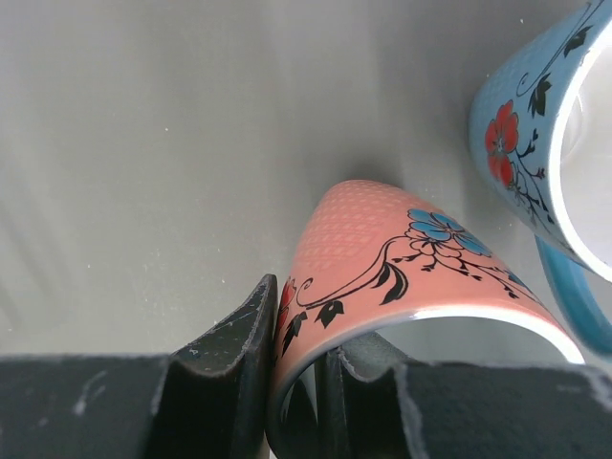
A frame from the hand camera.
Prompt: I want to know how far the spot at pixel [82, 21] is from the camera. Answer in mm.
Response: 176 mm

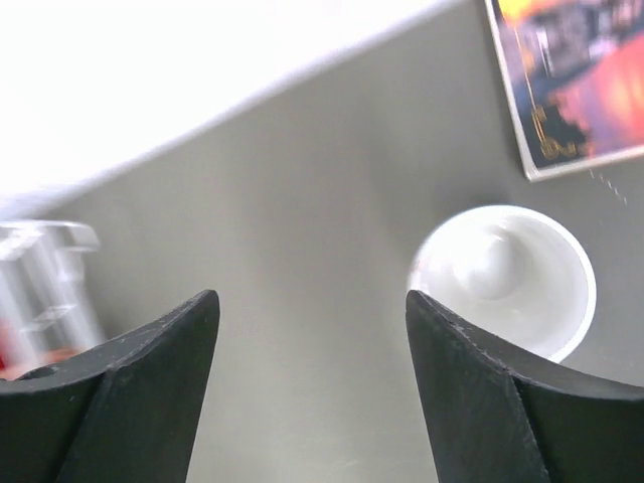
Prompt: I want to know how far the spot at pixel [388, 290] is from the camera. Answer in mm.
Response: 309 mm

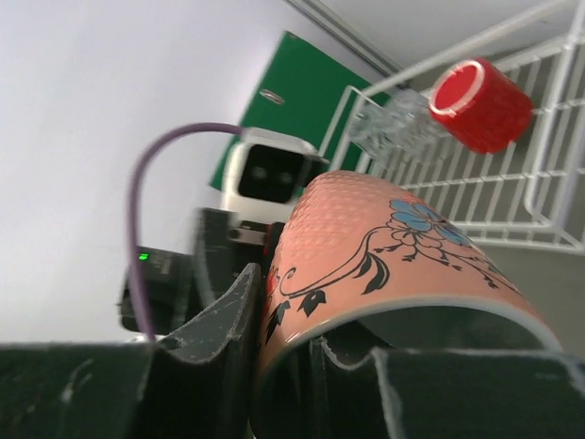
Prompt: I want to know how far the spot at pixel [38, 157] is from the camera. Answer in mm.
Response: 633 mm

